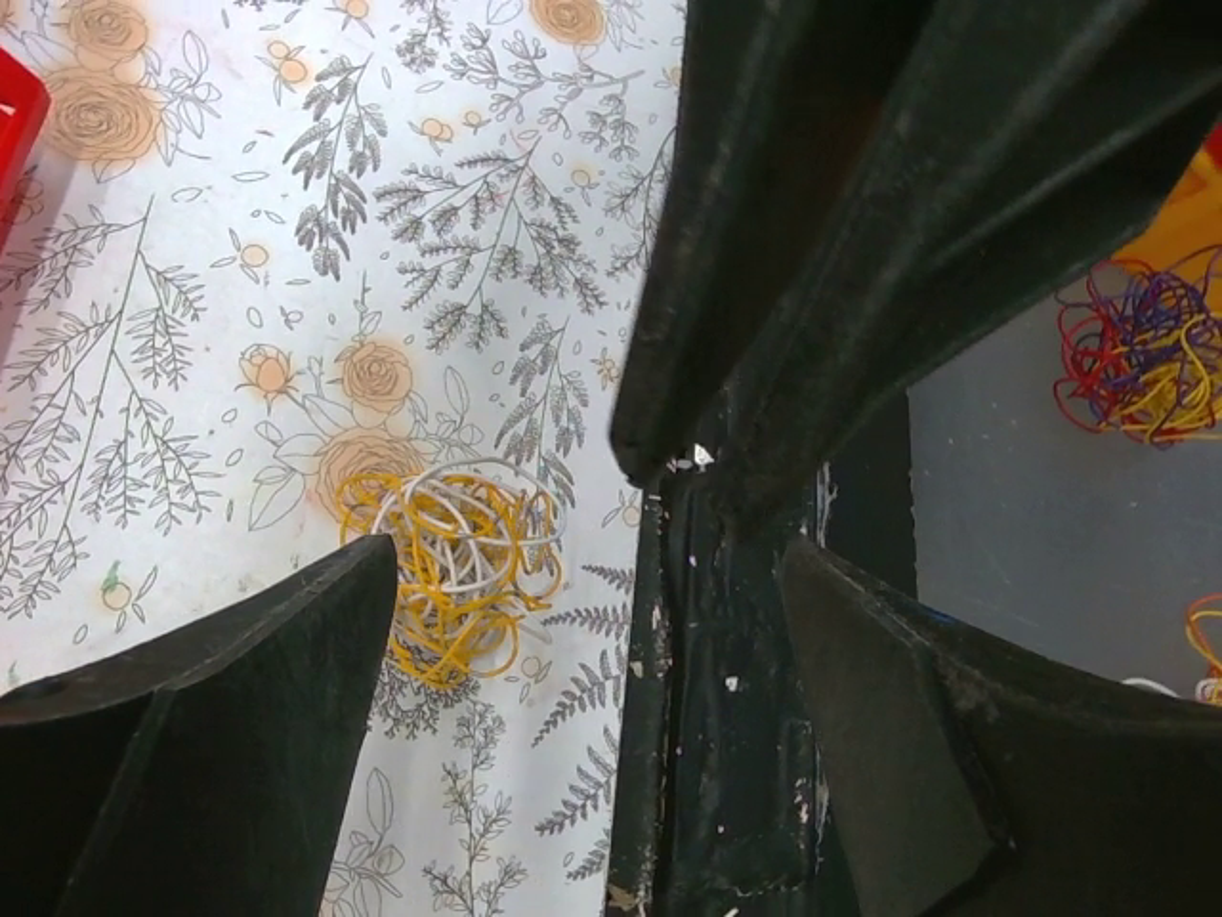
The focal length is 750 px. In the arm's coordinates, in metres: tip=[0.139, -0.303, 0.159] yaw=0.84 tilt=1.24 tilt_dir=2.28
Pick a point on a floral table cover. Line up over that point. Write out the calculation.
Floral table cover: at (329, 239)
Where the gripper would land: (589, 556)
Offset right in the image ~ -0.063 m
Offset up in the image ~ 0.149 m
Image right, in the arm's axes = (cos(yaw), sin(yaw)) = (cos(0.84), sin(0.84)) = (0.667, 0.745)
Image up, in the arm's axes = (-sin(yaw), cos(yaw)) = (-0.745, 0.667)
Move = offset right * image right + offset up * image up = -0.063 * (0.667, 0.745) + 0.149 * (-0.745, 0.667) = (-0.153, 0.052) m
New position = tip + move = (0.139, -0.303) + (-0.153, 0.052) = (-0.014, -0.251) m
Distance to move = sqrt((-0.153)**2 + 0.052**2) = 0.162 m
Lined up already (within 0.02 m)? 0.162 >= 0.02, so no
